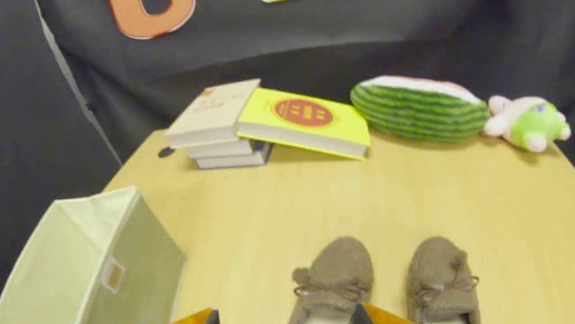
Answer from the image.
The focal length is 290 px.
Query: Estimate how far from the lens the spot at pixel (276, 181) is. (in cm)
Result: 59.6 cm
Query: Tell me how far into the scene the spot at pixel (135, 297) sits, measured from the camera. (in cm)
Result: 30.0 cm
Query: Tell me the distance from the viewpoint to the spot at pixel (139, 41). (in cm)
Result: 77.5 cm
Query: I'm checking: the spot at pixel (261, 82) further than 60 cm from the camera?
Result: Yes
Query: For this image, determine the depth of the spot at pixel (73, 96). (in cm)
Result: 85.4 cm
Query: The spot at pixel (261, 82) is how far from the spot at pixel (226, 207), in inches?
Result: 18.5 in
